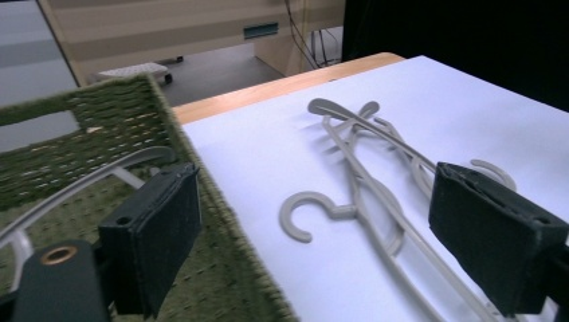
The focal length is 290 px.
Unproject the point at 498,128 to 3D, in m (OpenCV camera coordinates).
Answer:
(0.345, -0.053, 0.466)

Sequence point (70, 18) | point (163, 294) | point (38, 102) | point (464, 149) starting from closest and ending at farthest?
point (163, 294) < point (38, 102) < point (464, 149) < point (70, 18)

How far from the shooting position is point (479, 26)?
961 millimetres

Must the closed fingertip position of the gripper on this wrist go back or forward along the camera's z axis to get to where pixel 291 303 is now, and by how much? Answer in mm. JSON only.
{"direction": "forward", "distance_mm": 138}

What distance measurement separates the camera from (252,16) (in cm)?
146.3

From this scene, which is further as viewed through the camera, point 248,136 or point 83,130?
point 248,136

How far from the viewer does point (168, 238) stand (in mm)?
75

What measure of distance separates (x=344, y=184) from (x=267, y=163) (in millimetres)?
104

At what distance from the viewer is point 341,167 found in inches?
15.28

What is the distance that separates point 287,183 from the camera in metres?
0.363

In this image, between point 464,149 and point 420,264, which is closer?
point 420,264

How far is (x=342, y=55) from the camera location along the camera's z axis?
1.521 meters

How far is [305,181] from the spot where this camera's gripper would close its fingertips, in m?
0.252

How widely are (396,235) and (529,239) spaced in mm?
257

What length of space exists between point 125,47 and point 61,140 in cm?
114.2

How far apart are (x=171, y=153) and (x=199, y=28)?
1.201m

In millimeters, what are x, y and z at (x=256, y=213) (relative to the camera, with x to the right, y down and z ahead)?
(-31, 59, 325)

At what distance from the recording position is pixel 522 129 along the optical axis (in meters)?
0.464

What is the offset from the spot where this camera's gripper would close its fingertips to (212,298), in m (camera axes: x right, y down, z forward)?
(-0.071, 0.110, 0.134)

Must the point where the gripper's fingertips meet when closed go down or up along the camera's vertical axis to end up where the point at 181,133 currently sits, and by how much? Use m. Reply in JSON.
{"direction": "up", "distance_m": 0.030}

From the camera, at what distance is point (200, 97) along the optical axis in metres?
1.681

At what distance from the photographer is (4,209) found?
0.311m

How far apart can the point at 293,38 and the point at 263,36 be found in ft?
0.641

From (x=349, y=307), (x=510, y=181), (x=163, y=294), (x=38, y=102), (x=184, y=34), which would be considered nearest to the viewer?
(x=163, y=294)

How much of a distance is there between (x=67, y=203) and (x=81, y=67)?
1162mm

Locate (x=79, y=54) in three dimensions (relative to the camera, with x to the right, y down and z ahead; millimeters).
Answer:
(-839, -436, 1180)

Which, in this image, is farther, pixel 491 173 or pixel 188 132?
pixel 188 132
